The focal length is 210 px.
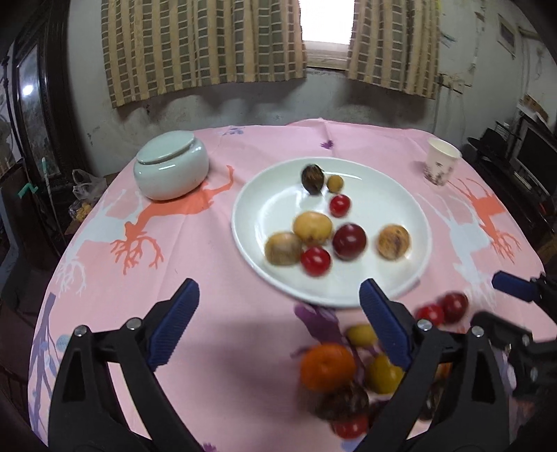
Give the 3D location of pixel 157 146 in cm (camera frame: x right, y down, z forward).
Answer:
(-19.7, -12.1, 29.3)

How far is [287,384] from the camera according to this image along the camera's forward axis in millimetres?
148

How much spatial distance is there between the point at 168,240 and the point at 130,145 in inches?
40.46

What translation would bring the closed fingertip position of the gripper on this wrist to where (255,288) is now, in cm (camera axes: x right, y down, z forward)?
(-2.5, 3.6, 8.4)

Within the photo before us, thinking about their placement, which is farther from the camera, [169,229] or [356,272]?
[169,229]

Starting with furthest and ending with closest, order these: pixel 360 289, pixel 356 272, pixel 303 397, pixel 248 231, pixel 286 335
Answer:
pixel 248 231, pixel 356 272, pixel 286 335, pixel 303 397, pixel 360 289

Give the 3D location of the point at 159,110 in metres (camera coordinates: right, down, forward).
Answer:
(-0.584, -0.536, 0.825)

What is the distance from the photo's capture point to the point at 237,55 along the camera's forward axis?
1.899 ft

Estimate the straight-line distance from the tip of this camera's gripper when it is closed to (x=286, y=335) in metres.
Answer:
0.088

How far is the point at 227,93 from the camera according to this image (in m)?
0.816

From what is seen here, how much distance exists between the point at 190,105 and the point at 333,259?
0.957 meters

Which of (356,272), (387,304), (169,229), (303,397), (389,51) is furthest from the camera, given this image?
(389,51)

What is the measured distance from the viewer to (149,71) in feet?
2.025

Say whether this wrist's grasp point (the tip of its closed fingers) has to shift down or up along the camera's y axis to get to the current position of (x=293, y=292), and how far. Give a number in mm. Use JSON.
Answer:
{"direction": "down", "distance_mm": 28}

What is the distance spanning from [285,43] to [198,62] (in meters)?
0.338

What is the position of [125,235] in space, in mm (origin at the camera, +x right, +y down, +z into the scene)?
(-235, 23, 265)

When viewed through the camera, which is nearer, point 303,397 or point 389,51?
point 303,397

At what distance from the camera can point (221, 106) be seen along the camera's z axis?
856mm

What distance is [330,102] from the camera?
0.859 m

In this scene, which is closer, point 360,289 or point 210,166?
point 360,289

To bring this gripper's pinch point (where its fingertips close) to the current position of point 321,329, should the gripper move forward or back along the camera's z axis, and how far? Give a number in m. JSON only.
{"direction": "forward", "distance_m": 0.048}

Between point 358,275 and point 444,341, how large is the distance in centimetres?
17.1

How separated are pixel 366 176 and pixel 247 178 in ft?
0.642

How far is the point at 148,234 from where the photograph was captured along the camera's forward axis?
0.881 feet

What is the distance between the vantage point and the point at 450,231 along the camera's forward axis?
0.853 feet

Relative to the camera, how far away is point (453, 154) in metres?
0.295

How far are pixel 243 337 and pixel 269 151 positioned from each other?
1.103 ft
